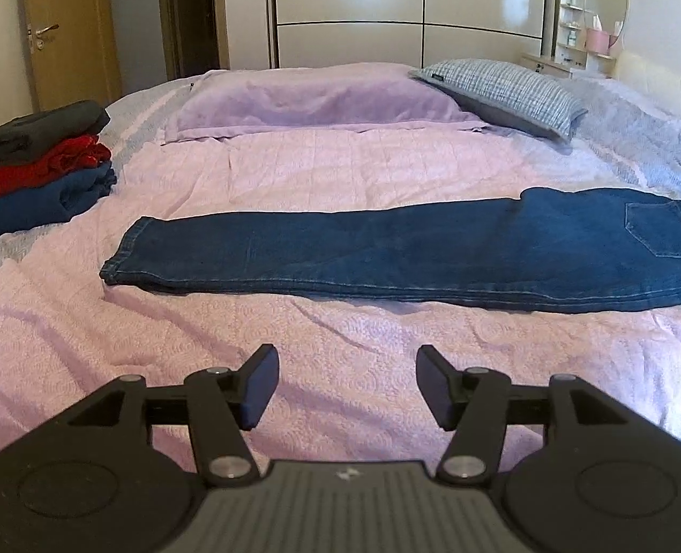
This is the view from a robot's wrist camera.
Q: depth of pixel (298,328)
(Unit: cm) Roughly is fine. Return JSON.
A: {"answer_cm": 31}
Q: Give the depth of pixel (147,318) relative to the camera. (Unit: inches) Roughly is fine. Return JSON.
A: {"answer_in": 12}
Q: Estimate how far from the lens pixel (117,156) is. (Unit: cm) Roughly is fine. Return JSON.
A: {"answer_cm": 66}
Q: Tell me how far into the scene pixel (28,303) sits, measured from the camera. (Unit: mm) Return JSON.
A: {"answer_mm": 303}
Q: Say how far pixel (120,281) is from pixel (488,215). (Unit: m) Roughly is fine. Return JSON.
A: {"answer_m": 0.42}
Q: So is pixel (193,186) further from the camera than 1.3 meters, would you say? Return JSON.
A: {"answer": false}
